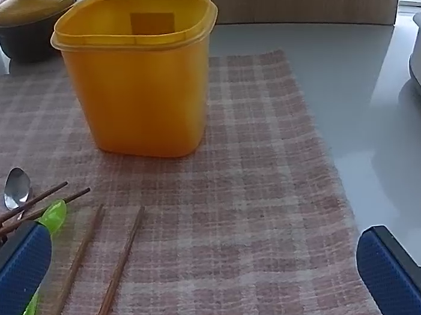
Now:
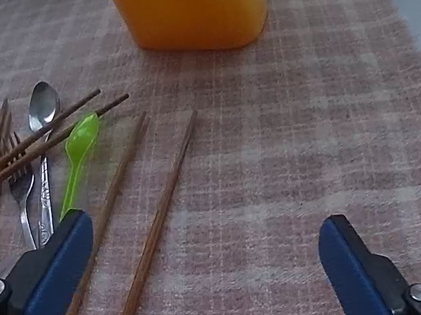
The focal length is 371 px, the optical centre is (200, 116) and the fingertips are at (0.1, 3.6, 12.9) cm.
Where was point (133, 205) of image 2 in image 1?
[92, 276]
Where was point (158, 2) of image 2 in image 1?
[118, 118]
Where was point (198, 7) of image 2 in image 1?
[149, 126]
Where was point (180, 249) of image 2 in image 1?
[128, 310]
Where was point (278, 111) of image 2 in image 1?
[207, 210]
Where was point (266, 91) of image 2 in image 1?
[199, 194]
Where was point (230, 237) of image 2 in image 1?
[166, 302]
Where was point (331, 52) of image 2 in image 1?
[254, 164]
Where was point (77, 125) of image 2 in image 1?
[48, 209]
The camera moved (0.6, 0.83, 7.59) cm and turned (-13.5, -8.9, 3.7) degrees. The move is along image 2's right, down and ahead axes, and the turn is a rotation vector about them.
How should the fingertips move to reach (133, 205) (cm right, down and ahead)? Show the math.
In image 1: (92, 276)
Lens distortion: too large to triangulate
Depth ≈ 23.1 cm
Right of the camera ≈ -4.3 cm
Down from the camera ≈ 5.8 cm
From the fingertips = (right, down, depth) - fingertips = (-4.3, 5.8, 23.1) - (0.1, 3.6, 12.9) = (-4.4, 2.2, 10.2) cm
Would the fingertips close on that exact spot? no
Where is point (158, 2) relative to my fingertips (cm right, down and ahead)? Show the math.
In image 1: (118, 118)
Lens distortion: too large to triangulate
Depth ≈ 26.7 cm
Right of the camera ≈ -3.1 cm
Down from the camera ≈ -8.6 cm
From the fingertips = (right, down, depth) - fingertips = (-3.1, -8.6, 26.7) - (0.1, 3.6, 12.9) = (-3.2, -12.2, 13.8) cm
Would the fingertips close on that exact spot? no
